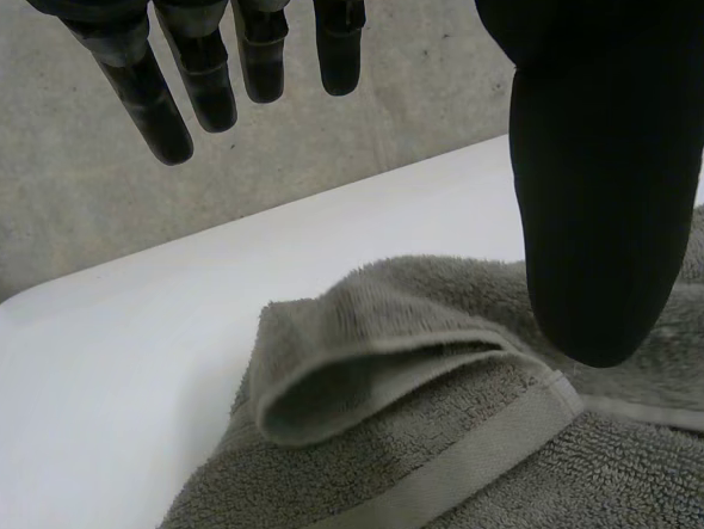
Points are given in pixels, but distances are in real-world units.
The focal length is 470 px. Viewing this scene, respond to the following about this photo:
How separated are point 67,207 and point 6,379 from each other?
0.844 ft

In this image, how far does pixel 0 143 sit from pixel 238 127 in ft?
0.939

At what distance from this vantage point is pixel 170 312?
492 millimetres

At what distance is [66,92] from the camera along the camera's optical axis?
0.573 metres

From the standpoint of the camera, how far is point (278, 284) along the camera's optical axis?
0.501 meters

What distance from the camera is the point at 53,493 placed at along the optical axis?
30.1 cm

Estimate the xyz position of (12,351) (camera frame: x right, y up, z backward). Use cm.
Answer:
(-35.6, -9.2, -49.0)

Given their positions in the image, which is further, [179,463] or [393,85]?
[393,85]

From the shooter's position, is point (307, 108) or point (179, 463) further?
point (307, 108)

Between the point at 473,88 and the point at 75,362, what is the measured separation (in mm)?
645

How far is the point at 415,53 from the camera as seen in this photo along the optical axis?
2.230 ft

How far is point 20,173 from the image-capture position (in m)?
0.588

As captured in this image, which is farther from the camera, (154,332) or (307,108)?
(307,108)

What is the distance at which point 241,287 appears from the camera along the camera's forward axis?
0.511m

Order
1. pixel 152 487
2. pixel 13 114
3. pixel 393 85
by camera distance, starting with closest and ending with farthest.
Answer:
pixel 152 487 < pixel 13 114 < pixel 393 85

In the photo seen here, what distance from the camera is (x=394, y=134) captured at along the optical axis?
2.335ft

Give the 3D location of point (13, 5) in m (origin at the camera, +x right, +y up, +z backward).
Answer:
(-0.385, 0.295, -0.531)

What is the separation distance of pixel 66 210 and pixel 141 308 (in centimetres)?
21.8

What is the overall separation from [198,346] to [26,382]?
6.48 inches

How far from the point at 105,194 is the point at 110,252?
82mm

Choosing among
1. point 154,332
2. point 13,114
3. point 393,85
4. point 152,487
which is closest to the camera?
point 152,487

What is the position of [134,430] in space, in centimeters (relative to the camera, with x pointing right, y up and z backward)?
(-15.9, -12.1, -34.1)

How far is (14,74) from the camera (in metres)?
0.552
